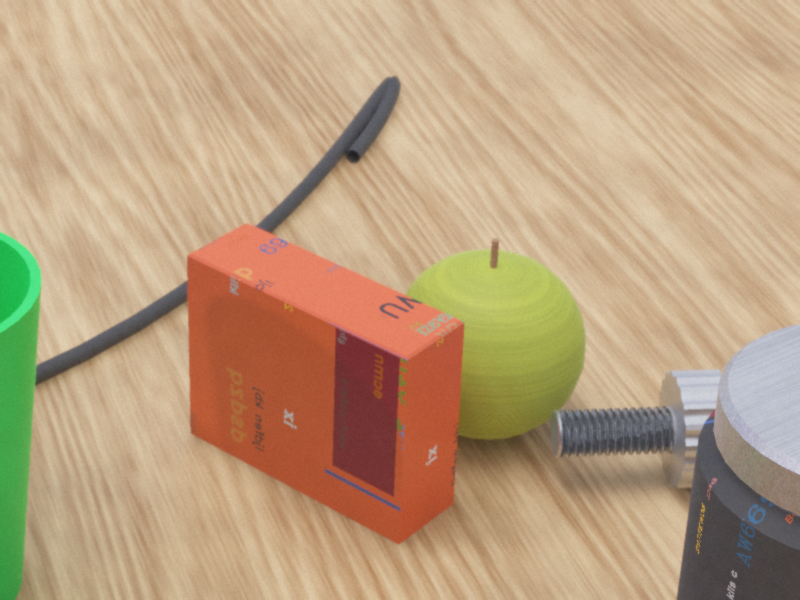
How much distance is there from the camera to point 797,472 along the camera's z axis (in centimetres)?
48.0

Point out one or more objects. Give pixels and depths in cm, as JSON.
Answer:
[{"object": "bolt", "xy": [645, 426], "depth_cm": 67.7}]

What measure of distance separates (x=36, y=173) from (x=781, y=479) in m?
0.45

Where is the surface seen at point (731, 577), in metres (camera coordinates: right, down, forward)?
(0.079, 0.066, 0.504)

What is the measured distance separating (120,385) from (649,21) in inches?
15.17

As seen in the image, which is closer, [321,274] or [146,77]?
[321,274]

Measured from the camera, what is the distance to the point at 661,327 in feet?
2.53

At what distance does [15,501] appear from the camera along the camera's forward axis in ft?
1.98

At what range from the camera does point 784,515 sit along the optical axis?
1.605 ft

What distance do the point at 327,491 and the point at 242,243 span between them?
8.4 centimetres

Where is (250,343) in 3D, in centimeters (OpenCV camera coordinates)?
(-4.7, 1.4, 66.4)

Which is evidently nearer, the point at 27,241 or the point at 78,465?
the point at 78,465

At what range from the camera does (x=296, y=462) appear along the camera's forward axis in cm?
67.3

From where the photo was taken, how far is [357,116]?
0.89 meters

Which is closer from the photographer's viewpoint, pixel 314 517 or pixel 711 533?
pixel 711 533

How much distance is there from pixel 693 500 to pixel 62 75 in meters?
0.49

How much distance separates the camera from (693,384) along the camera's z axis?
0.67 metres

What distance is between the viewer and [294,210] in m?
0.83
